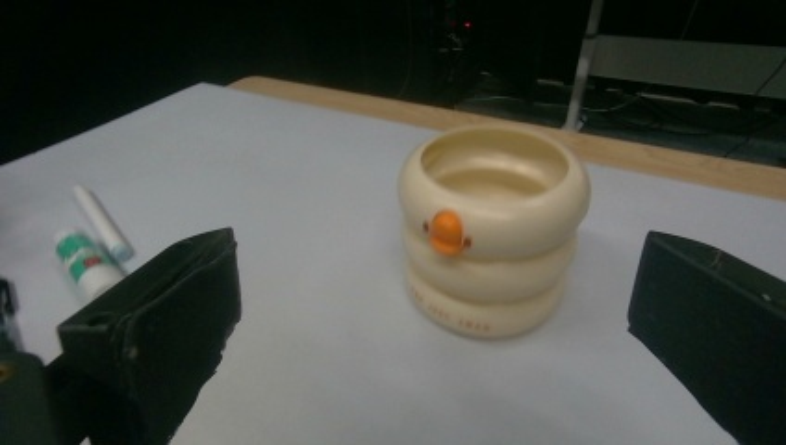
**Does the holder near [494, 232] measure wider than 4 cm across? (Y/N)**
Y

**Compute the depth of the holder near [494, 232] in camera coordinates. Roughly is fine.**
about 19 cm

